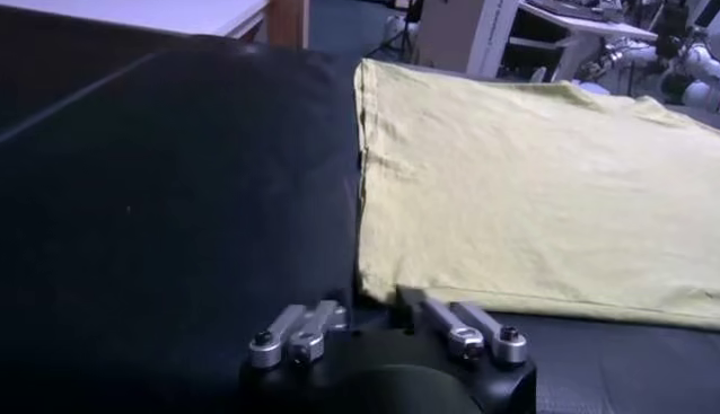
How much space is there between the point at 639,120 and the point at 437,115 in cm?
34.2

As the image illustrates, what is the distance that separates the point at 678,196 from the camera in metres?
0.399

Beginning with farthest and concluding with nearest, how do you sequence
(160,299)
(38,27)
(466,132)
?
(38,27) > (466,132) > (160,299)

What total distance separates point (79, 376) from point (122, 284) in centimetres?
5.7

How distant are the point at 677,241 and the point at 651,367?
16.5cm

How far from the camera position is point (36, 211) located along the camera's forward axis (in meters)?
0.262

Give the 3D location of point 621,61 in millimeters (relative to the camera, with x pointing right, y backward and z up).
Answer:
(1423, -1998, 792)

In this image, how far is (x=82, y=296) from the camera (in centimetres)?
21.5

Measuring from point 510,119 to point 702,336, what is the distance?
0.328 meters

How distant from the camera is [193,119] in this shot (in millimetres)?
394

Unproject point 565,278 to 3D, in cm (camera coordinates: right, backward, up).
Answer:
(15.6, -27.8, -5.4)

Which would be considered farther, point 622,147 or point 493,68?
point 493,68

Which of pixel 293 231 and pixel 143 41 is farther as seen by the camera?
pixel 143 41

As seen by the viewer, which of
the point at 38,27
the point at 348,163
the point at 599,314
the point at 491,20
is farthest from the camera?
the point at 491,20

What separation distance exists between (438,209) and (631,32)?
1461 mm

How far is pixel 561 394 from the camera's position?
0.208 metres

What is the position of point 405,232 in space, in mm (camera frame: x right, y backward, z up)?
(36, -295, -20)

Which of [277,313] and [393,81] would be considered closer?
[277,313]

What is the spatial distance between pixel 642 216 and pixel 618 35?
1.297m

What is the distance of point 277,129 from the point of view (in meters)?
0.401

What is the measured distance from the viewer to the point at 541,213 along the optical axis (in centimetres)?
33.9

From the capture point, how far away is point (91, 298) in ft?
0.706

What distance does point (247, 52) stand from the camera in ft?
1.895
